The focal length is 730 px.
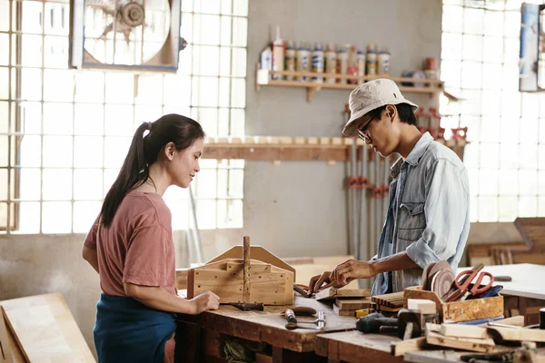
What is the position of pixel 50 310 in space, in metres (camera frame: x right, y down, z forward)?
(-1.60, 0.94, 5.24)

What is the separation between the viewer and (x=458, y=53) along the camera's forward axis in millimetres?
7250

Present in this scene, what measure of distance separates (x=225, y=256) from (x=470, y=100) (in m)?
4.60

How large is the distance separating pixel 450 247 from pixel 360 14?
13.5ft

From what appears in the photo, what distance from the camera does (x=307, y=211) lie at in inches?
254

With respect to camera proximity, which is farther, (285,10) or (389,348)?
(285,10)

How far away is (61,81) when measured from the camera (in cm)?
566

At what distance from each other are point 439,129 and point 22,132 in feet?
12.1

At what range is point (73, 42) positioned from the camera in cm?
473

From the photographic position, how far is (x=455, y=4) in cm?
721

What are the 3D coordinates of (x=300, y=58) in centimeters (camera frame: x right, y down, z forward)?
(24, -105, 621)

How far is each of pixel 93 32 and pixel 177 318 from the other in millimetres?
2351

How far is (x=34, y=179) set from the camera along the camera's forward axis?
5602 mm

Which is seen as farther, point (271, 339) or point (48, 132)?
point (48, 132)

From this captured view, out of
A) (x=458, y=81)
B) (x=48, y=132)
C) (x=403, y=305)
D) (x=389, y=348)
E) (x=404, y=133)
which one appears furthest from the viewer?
(x=458, y=81)

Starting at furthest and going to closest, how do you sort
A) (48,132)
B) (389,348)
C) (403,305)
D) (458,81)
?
(458,81), (48,132), (403,305), (389,348)

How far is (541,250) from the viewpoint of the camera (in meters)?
5.78

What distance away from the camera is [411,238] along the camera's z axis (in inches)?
122

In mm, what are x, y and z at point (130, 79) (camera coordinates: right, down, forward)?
(-1148, -825, 5859)

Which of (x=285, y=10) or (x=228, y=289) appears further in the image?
(x=285, y=10)

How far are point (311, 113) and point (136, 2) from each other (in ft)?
7.15

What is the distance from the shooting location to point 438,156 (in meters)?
3.00

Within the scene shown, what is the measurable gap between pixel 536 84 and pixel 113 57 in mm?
3293
